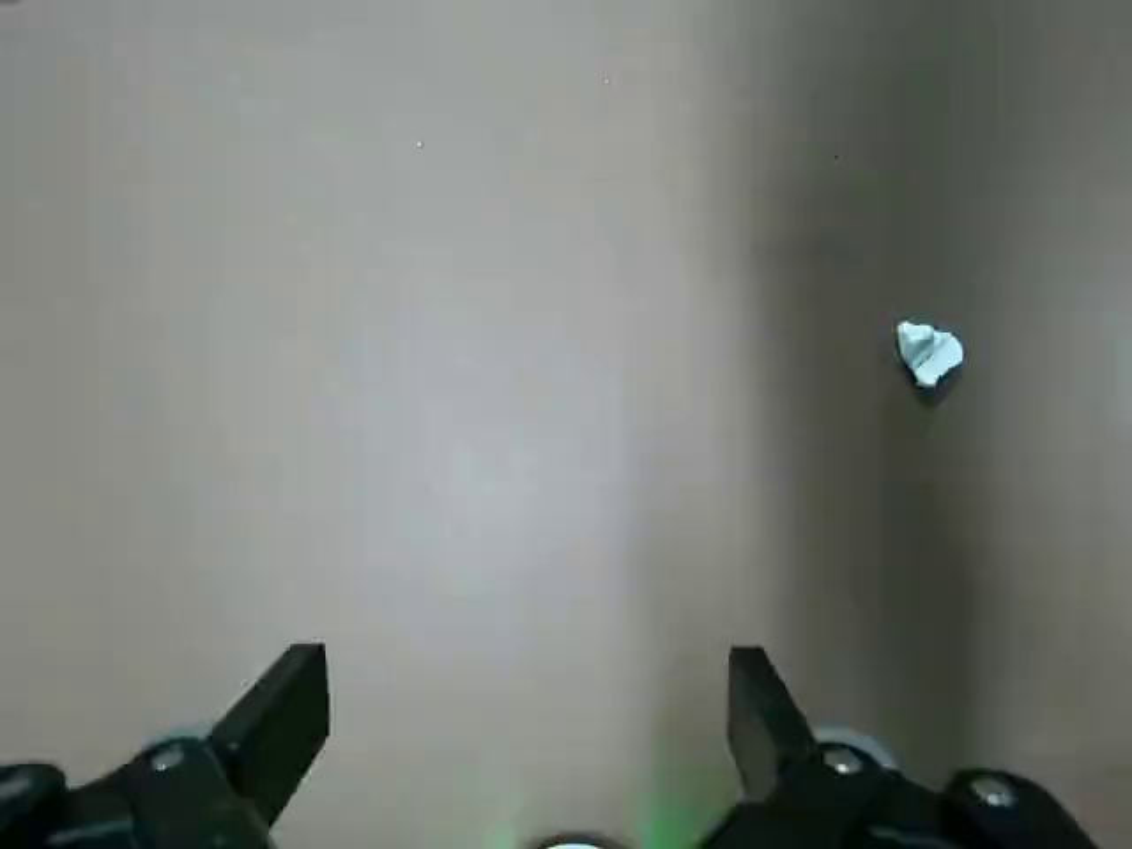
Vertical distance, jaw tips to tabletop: 44.9 cm
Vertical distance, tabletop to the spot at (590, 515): 0.0 cm
